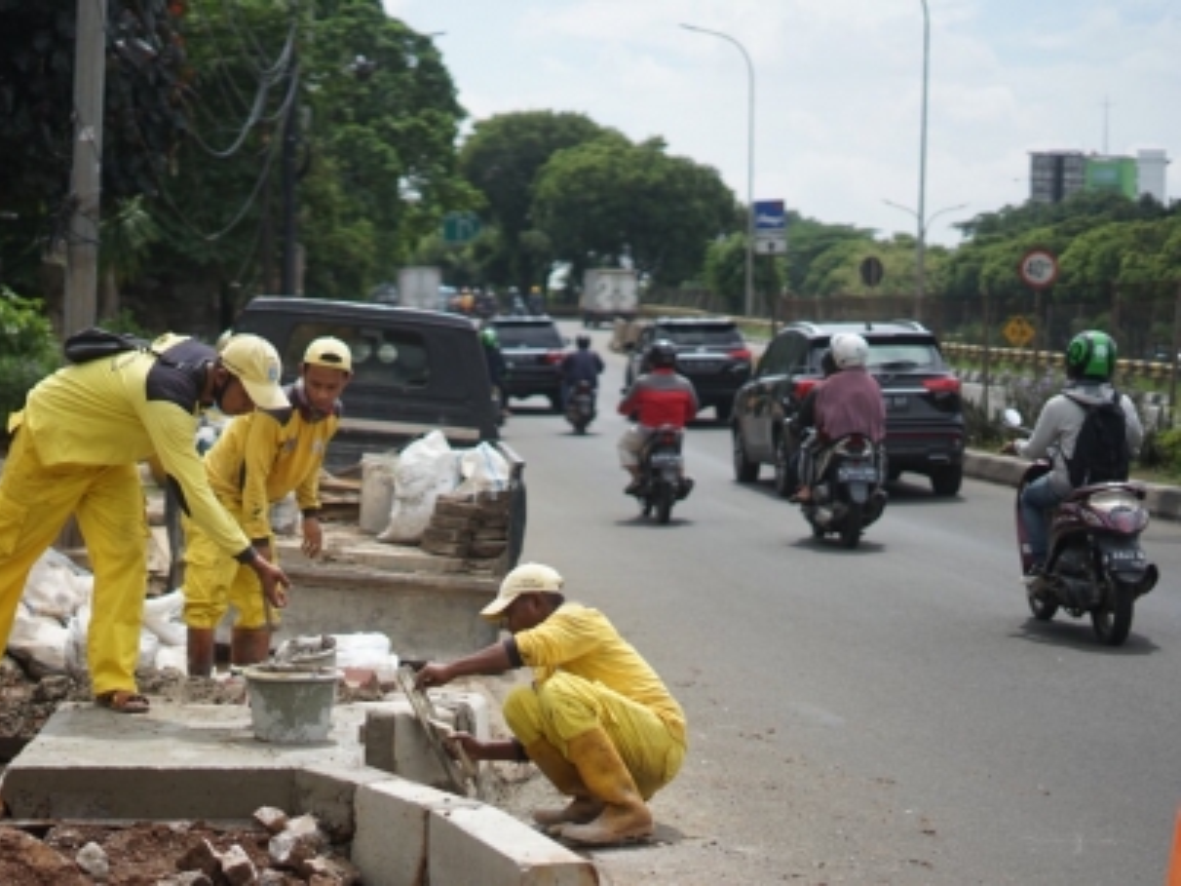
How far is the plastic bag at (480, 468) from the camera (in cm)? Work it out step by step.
Endpoints: (458, 468), (511, 468)
Real span ≈ 26.6 cm
Apparent span = 511 - 458 = 53 px
Focal length ≈ 2190 px
Distance from the camera = focal length * real span / apparent span = 2190 * 26.6 / 53 = 1099.1 cm
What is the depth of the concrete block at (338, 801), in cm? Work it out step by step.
Endpoints: (294, 776), (394, 776)
Real span ≈ 31.2 cm
Apparent span = 394 - 294 = 100 px
Distance from the camera = focal length * real span / apparent span = 2190 * 31.2 / 100 = 683.3 cm
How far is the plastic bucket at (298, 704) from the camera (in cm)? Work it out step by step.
Endpoints: (245, 682), (339, 682)
Real span ≈ 31.4 cm
Apparent span = 339 - 245 = 94 px
Distance from the camera = focal length * real span / apparent span = 2190 * 31.4 / 94 = 731.6 cm
